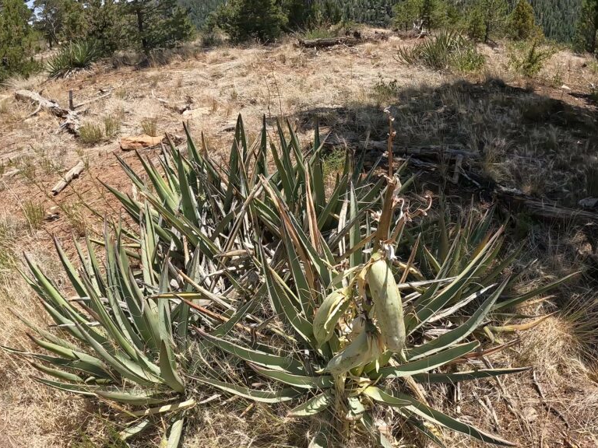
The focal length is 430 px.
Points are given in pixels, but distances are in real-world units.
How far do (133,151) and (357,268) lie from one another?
4.81 m

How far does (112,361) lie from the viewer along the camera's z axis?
6.20 feet

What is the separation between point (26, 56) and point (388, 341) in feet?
54.9

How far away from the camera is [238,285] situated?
7.14 ft

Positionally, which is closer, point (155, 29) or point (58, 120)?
point (58, 120)

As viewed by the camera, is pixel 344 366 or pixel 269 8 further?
pixel 269 8

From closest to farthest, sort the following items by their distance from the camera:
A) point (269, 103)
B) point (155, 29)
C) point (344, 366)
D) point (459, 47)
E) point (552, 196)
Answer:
point (344, 366), point (552, 196), point (269, 103), point (459, 47), point (155, 29)

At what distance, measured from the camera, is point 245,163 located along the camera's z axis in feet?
9.43

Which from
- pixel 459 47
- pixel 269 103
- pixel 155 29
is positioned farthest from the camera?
pixel 155 29

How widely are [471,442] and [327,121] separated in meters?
4.15

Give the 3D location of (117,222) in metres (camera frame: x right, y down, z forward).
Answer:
(-1.56, -0.02, 3.71)

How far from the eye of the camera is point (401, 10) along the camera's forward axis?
56.7 ft

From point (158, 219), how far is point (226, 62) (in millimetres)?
8329

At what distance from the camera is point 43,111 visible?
7.57 meters

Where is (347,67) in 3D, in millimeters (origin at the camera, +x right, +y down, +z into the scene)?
(975, -3150, 8742)

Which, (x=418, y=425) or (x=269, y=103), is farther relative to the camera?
(x=269, y=103)

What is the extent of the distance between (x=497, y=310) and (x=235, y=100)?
5530 mm

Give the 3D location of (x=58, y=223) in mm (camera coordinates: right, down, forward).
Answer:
(-2282, -4, 4100)

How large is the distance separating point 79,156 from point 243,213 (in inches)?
162

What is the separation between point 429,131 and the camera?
16.2 feet

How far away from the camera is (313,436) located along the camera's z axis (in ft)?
6.17

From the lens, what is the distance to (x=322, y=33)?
12.2 meters

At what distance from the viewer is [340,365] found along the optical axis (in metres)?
1.66
